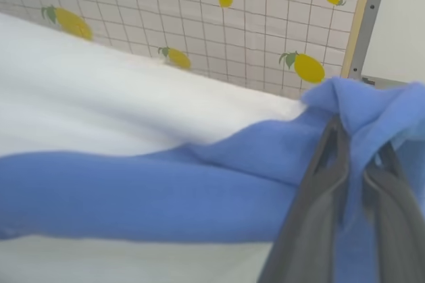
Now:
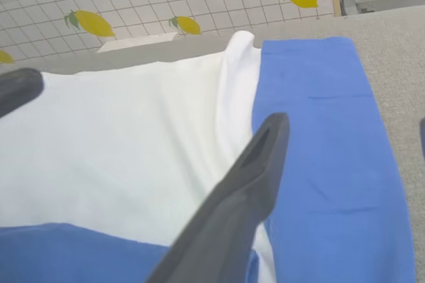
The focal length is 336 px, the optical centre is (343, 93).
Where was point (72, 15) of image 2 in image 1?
[51, 9]
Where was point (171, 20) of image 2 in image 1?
[161, 49]
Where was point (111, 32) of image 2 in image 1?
[91, 38]
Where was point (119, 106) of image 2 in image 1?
out of view
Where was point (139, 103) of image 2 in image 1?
out of view
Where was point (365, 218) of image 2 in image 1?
out of view
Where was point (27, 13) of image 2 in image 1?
out of view
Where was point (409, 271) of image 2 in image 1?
out of view
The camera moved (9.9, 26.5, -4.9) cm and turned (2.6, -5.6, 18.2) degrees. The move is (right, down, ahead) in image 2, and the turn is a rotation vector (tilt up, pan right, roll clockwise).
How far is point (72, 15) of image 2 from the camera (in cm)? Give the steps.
Match in image 1: (51, 9)
Lens distortion: too large to triangulate
Estimated depth ≈ 89.3 cm
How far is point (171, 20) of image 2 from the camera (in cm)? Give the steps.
Match in image 1: (161, 49)
Lens distortion: small
Without the rotation = (161, 49) rotated by (-2.6, 5.6, -18.2) degrees = (199, 117)
Parallax in y = 117 - 20 = 97 px
Pixels from centre = 117 - 93 = 24 px
Depth = (focal length * move down - pixels from centre * move ahead) / parallax = (336 * 26.5 - 24 * (-4.9)) / 97 = (8904 - (-117.6)) / 97 = 9021.6 / 97 = 93.0 cm
